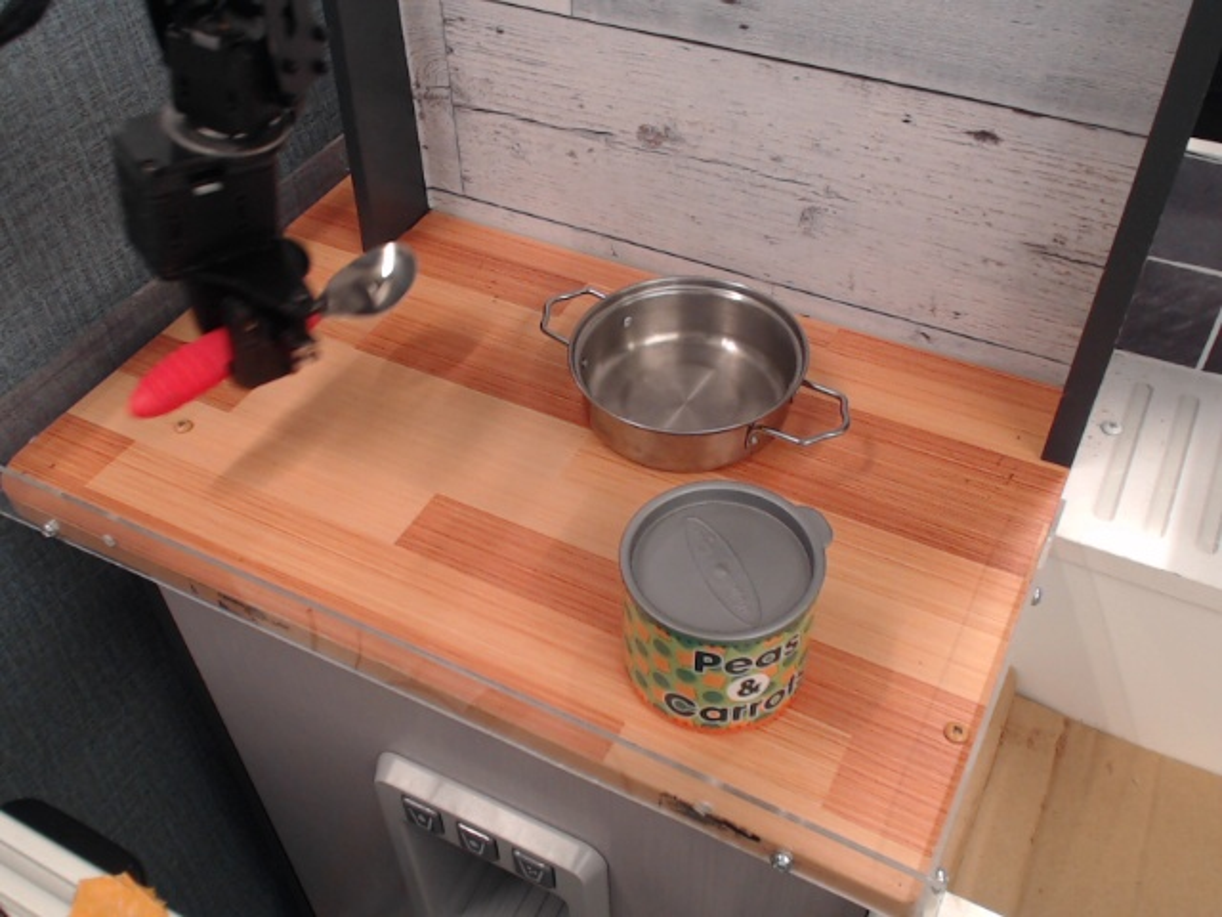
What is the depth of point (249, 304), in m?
0.421
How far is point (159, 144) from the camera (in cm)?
38.1
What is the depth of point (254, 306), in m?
0.421
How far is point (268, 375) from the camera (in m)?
0.461
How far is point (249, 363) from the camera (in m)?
0.440
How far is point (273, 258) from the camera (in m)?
0.418
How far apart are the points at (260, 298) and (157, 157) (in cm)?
6.3
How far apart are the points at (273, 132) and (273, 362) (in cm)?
9.9
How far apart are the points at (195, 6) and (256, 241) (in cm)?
8.1
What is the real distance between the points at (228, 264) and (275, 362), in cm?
5.6
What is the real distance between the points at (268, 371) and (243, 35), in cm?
13.7
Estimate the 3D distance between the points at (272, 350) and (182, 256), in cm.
6.0
